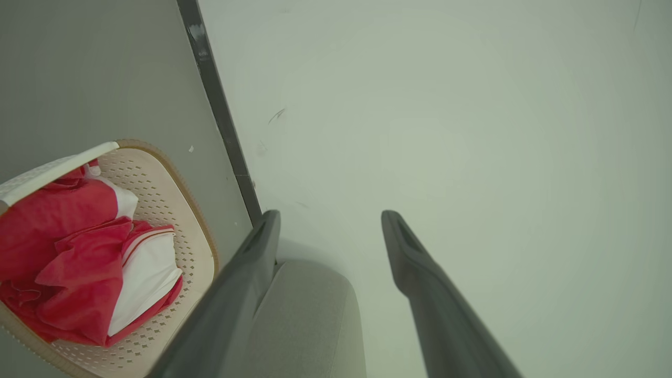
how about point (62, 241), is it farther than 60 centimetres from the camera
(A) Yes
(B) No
(B) No

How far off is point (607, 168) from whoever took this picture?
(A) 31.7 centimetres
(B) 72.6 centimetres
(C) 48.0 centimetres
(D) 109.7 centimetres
(C) 48.0 centimetres

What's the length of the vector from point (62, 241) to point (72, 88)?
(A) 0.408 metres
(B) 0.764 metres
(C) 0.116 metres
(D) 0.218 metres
(D) 0.218 metres

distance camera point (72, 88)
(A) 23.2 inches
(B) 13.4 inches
(B) 13.4 inches

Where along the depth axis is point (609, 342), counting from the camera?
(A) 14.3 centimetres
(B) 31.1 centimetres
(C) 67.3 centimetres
(C) 67.3 centimetres

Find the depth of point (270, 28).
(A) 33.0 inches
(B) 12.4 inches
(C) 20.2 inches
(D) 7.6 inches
(C) 20.2 inches

